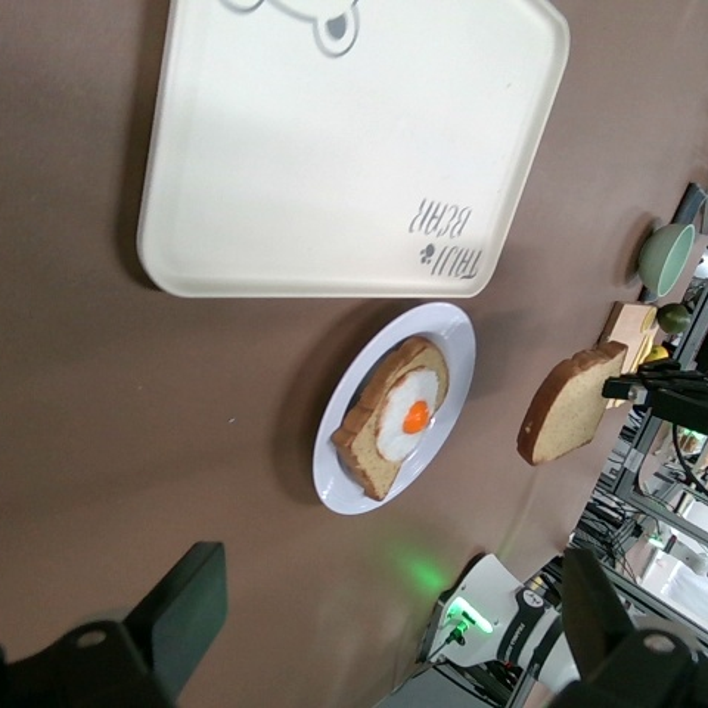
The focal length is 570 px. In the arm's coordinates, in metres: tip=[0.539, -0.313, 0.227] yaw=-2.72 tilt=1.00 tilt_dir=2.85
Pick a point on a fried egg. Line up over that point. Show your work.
Fried egg: at (407, 409)
Going straight down, the gripper lands at: (51, 300)
Gap right in the image ≈ 0.207 m
Gap up in the image ≈ -0.197 m
Image right, in the arm's axes = (cos(yaw), sin(yaw)) = (cos(-2.72), sin(-2.72)) = (-0.912, -0.409)
Image up, in the arm's axes = (-sin(yaw), cos(yaw)) = (0.409, -0.912)
Move = gap right × image right + gap up × image up = 0.207 × (-0.912, -0.409) + (-0.197) × (0.409, -0.912) = (-0.269, 0.095) m
Target = tip + move = (0.539, -0.313) + (-0.269, 0.095) = (0.270, -0.218) m
Distance to move = √((-0.269)² + 0.095²) = 0.285 m
Lined up already (within 0.02 m)? 0.285 ≥ 0.02, so no
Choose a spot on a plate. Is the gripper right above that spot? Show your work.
Plate: at (441, 323)
Going straight down, the gripper lands at: (51, 300)
Gap right in the image ≈ 0.280 m
Gap up in the image ≈ -0.154 m
Image right, in the arm's axes = (cos(yaw), sin(yaw)) = (cos(-2.72), sin(-2.72)) = (-0.912, -0.409)
Image up, in the arm's axes = (-sin(yaw), cos(yaw)) = (0.409, -0.912)
Move = gap right × image right + gap up × image up = 0.280 × (-0.912, -0.409) + (-0.154) × (0.409, -0.912) = (-0.318, 0.026) m
Target = tip + move = (0.539, -0.313) + (-0.318, 0.026) = (0.221, -0.287) m
Distance to move = √((-0.318)² + 0.026²) = 0.319 m
Lined up (within 0.02 m)? 0.319 ≥ 0.02, so no
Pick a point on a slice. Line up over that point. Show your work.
Slice: at (369, 431)
Going straight down, the gripper lands at: (51, 300)
Gap right in the image ≈ 0.164 m
Gap up in the image ≈ -0.195 m
Image right, in the arm's axes = (cos(yaw), sin(yaw)) = (cos(-2.72), sin(-2.72)) = (-0.912, -0.409)
Image up, in the arm's axes = (-sin(yaw), cos(yaw)) = (0.409, -0.912)
Move = gap right × image right + gap up × image up = 0.164 × (-0.912, -0.409) + (-0.195) × (0.409, -0.912) = (-0.229, 0.111) m
Target = tip + move = (0.539, -0.313) + (-0.229, 0.111) = (0.310, -0.202) m
Distance to move = √((-0.229)² + 0.111²) = 0.254 m
Lined up already (within 0.02 m)? 0.254 ≥ 0.02, so no
